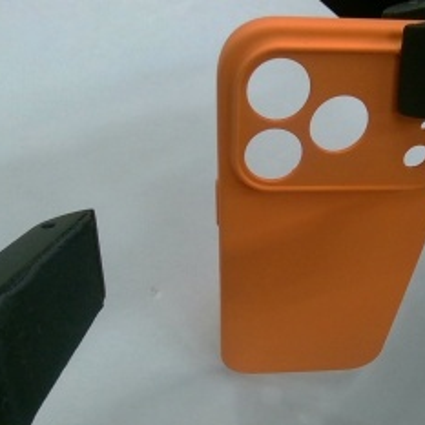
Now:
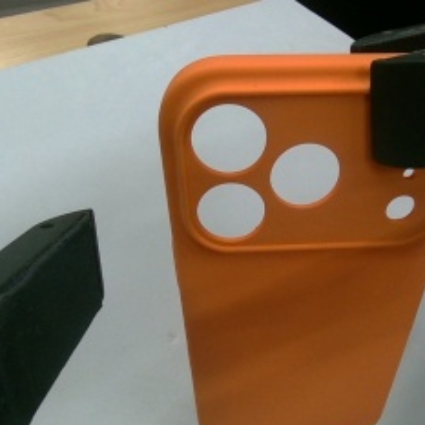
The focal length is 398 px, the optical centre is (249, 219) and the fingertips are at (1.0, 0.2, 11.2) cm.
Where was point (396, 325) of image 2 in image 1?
[403, 264]
